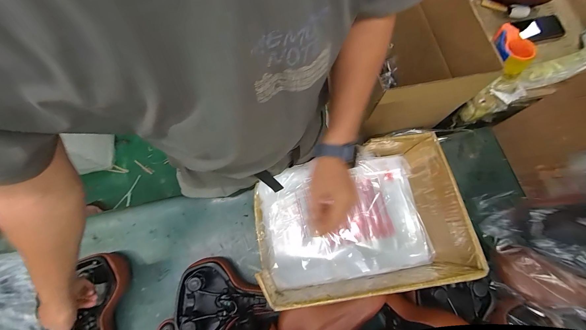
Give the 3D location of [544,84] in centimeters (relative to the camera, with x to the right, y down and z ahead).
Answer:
(69.4, -22.1, 68.2)

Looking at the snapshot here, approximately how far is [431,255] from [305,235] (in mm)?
323

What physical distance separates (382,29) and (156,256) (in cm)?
73.8

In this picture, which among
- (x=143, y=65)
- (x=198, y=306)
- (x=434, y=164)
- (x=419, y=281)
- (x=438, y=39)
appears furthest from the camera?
(x=438, y=39)

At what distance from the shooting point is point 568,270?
506 millimetres

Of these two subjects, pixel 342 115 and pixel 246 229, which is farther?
pixel 246 229

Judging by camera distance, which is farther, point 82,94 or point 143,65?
point 82,94

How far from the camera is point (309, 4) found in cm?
19.6

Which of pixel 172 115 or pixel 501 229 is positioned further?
pixel 501 229

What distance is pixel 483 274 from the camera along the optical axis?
447 millimetres

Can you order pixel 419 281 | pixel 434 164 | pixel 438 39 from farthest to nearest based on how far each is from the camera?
pixel 438 39 > pixel 434 164 > pixel 419 281

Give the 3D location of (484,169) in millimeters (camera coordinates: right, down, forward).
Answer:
(551, 14, 712)

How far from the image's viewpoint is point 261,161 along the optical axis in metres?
0.418

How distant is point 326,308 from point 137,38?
0.580 meters

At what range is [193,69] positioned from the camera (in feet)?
0.650

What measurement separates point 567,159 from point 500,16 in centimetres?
48.7

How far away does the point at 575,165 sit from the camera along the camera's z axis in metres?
0.571

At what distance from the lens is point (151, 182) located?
140.1cm

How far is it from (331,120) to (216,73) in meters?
0.248

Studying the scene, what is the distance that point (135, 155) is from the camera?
4.781 ft

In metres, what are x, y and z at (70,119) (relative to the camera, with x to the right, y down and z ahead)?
(-0.219, -0.044, 0.244)

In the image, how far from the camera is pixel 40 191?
12.94 inches

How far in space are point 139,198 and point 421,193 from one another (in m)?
1.403
